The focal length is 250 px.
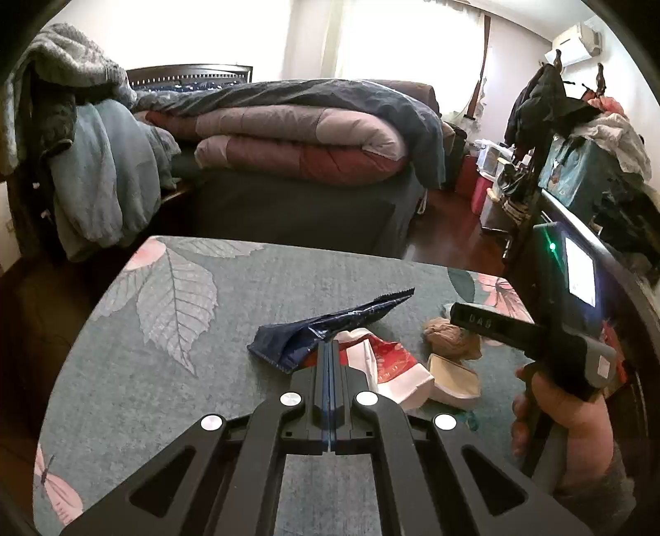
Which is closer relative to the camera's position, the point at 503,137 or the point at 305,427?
the point at 305,427

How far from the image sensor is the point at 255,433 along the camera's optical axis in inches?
2.38

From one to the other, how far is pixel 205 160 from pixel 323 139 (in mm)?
348

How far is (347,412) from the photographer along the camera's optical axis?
7.6 cm

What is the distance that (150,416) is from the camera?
138mm

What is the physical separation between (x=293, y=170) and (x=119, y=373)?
1.605 feet

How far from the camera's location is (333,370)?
0.318 ft

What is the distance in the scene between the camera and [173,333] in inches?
7.85

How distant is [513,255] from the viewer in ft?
3.78

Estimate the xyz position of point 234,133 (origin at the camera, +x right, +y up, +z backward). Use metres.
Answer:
(-0.237, 0.384, -0.536)

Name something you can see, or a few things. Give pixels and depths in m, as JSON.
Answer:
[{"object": "dark blue foil wrapper", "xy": [330, 322], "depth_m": 0.175}, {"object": "bed", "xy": [288, 205], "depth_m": 0.561}, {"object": "brown crumpled paper", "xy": [449, 334], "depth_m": 0.206}, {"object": "beige carton", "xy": [453, 379], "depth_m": 0.178}, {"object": "teal patterned table", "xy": [173, 412], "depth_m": 0.147}]

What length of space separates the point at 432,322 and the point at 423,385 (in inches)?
4.02

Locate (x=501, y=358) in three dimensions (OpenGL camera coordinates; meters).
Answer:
(0.197, -0.084, -0.224)

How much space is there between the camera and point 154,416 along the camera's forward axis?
5.49 inches

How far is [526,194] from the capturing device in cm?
119.2

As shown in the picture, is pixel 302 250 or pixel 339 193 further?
pixel 339 193

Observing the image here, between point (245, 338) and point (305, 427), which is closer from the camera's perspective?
point (305, 427)

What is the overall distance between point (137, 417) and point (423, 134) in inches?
23.22
